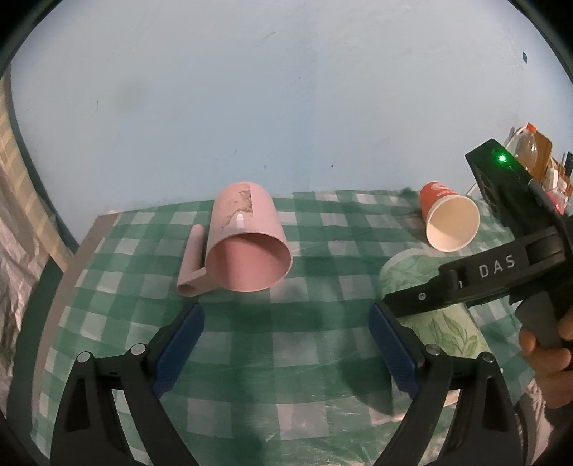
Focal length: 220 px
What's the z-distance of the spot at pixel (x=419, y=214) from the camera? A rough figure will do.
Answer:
It's about 0.32 meters away.
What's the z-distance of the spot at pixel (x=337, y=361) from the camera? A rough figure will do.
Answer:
It's about 0.16 meters away.
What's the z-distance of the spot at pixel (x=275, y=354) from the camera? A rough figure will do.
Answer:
It's about 0.16 meters away.
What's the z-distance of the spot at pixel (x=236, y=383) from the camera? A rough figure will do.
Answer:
It's about 0.14 meters away.
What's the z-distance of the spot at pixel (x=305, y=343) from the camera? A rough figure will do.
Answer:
It's about 0.17 meters away.
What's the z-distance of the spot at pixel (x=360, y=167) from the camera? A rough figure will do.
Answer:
It's about 0.32 meters away.
